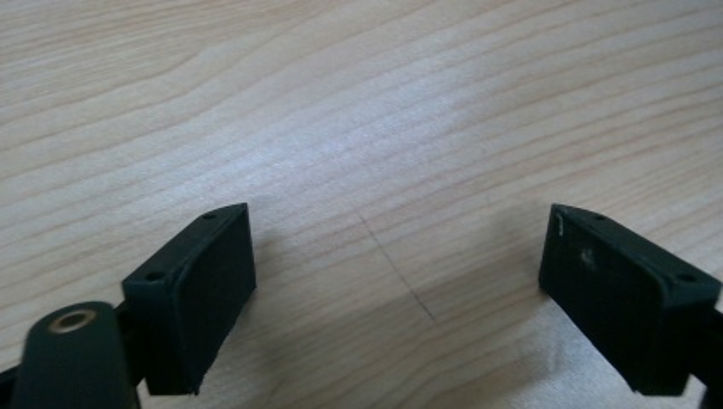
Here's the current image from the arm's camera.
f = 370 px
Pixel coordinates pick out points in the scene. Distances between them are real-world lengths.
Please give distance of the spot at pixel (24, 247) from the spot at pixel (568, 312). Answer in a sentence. It's about 14.2 centimetres.
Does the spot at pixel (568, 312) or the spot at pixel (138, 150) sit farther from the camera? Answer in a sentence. The spot at pixel (138, 150) is more distant.
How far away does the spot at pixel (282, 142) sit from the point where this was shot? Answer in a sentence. Its depth is about 11.0 centimetres.
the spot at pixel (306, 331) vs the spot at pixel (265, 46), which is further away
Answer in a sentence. The spot at pixel (265, 46) lies farther out.
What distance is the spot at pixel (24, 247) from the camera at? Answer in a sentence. I'd estimate 10.3 centimetres.
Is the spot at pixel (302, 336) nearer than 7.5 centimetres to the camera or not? nope
